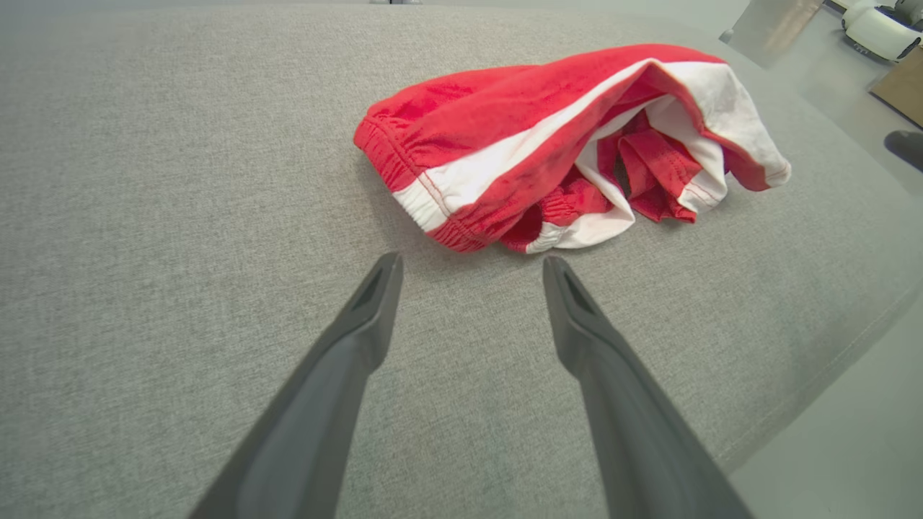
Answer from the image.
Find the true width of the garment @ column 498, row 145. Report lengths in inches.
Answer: Somewhere near 4 inches.
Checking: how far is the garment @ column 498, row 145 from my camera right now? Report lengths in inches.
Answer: It's roughly 6 inches from the lens.
